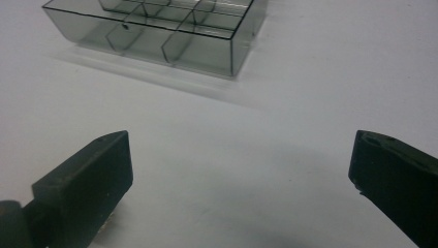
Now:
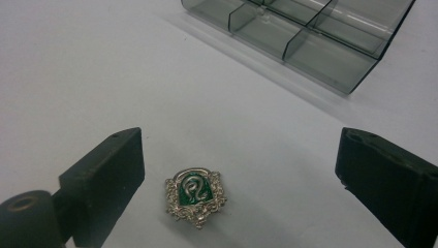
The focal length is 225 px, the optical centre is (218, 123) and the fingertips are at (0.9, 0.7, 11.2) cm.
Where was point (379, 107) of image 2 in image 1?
[265, 79]
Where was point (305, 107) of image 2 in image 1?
[196, 101]
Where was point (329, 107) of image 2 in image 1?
[219, 94]
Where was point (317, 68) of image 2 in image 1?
[203, 61]
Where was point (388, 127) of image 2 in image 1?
[274, 95]
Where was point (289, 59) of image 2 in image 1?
[177, 60]
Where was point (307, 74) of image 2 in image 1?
[196, 70]
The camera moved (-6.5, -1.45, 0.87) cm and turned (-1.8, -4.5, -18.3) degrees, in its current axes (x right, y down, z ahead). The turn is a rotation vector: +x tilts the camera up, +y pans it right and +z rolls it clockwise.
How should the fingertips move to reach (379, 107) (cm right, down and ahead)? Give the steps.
In image 1: (265, 79)
Lens distortion: small
Corrected for the turn = (265, 79) rotated by (1.8, 4.5, 18.3) degrees = (297, 91)
Disparity in x = 297 - 379 = -82 px
Pixels from centre = 297 - 218 = 79 px
Depth = (focal length * move right - pixels from centre * move ahead) / disparity = (225 * (-6.5) - 79 * 0.87) / (-82) = (-1462.5 - 68.73) / (-82) = -1531.23 / (-82) = 18.7 cm
Right of the camera = (x - centre x) * depth / focal length = (379 - 218) * 18.7 / 225 = 13.4 cm
Down from the camera = (y - centre y) * depth / focal length = (107 - 123) * 18.7 / 225 = -1.3 cm
Offset = (right, down, depth) - fingertips = (13.4, -1.3, 18.7) - (0.9, 0.7, 11.2) = (12.5, -2.0, 7.5) cm
Would closing now pinch that exact spot? no
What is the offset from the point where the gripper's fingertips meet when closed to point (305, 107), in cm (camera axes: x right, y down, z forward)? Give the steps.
In image 1: (196, 101)
Lens distortion: small
Corrected for the turn = (196, 101) rotated by (1.8, 4.5, 18.3) degrees = (223, 91)
Disparity in x = 223 - 305 = -82 px
Pixels from centre = 223 - 218 = 5 px
Depth = (focal length * move right - pixels from centre * move ahead) / disparity = (225 * (-6.5) - 5 * 0.87) / (-82) = (-1462.5 - 4.35) / (-82) = -1466.85 / (-82) = 17.9 cm
Right of the camera = (x - centre x) * depth / focal length = (305 - 218) * 17.9 / 225 = 6.9 cm
Down from the camera = (y - centre y) * depth / focal length = (107 - 123) * 17.9 / 225 = -1.3 cm
Offset = (right, down, depth) - fingertips = (6.9, -1.3, 17.9) - (0.9, 0.7, 11.2) = (6.0, -2.0, 6.7) cm
Would closing now pinch that exact spot? no
